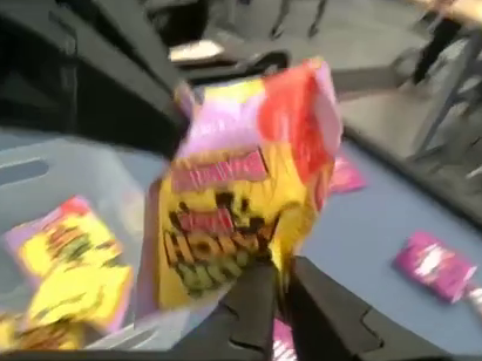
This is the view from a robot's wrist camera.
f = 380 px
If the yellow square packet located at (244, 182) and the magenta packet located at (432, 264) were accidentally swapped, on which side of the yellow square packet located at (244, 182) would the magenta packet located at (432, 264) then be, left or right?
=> left
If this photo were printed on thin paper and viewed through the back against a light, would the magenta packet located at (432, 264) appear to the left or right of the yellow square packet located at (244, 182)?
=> left
